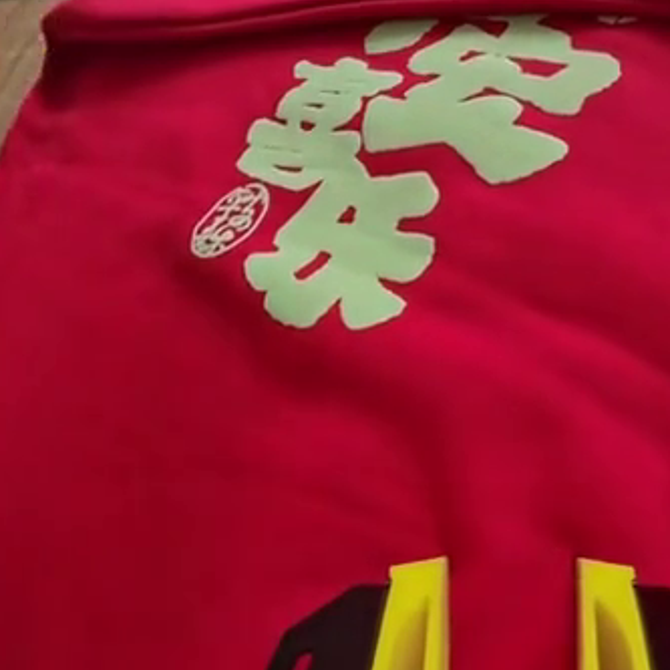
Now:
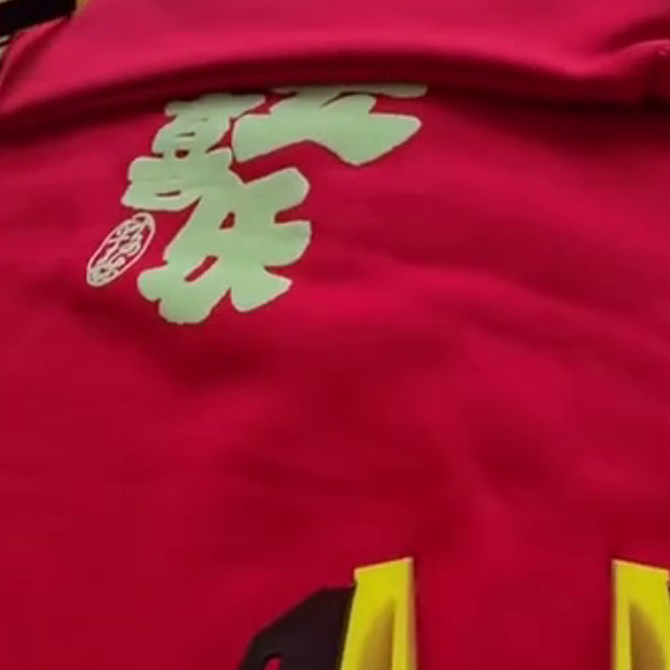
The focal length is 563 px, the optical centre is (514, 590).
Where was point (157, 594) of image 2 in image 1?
[229, 593]
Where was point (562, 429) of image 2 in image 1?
[657, 523]
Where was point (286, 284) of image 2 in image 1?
[401, 306]
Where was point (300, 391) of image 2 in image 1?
[400, 425]
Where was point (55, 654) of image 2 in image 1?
[119, 622]
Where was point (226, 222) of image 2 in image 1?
[345, 216]
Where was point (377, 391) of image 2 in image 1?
[478, 443]
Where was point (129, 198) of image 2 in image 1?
[245, 163]
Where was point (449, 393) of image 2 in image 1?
[551, 462]
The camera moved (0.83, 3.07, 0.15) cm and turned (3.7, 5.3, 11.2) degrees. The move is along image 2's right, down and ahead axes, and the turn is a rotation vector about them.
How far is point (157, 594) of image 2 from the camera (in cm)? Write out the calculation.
In image 1: (229, 593)
Lens distortion: too large to triangulate
Depth ≈ 16.2 cm
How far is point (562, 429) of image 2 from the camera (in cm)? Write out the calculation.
In image 1: (657, 523)
Lens distortion: small
Without the rotation = (657, 523) rotated by (-3.7, -5.3, -11.2) degrees = (590, 540)
Parallax in y = 540 - 429 = 111 px
Pixels from centre = 540 - 590 = -50 px
Depth = (focal length · move down - pixels from centre · move ahead) / parallax = (563 · 3.07 - (-50) · 0.15) / 111 = (1728.41 - (-7.5)) / 111 = 1735.91 / 111 = 15.6 cm
